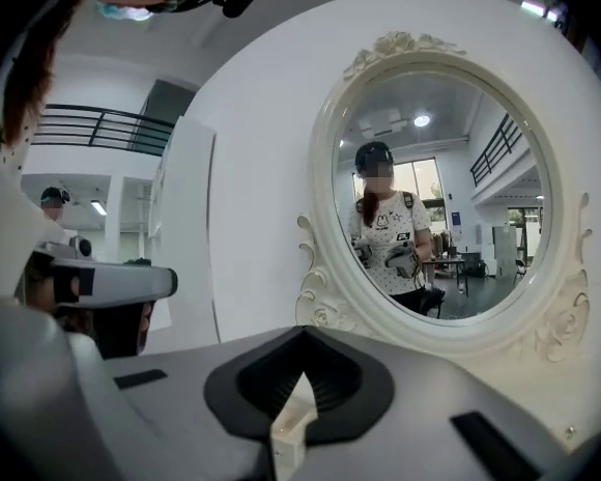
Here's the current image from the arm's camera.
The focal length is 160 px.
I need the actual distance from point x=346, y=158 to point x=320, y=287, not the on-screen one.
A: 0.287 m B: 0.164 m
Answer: A
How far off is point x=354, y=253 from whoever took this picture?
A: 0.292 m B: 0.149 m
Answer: A
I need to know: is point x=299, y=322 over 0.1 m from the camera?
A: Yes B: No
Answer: A
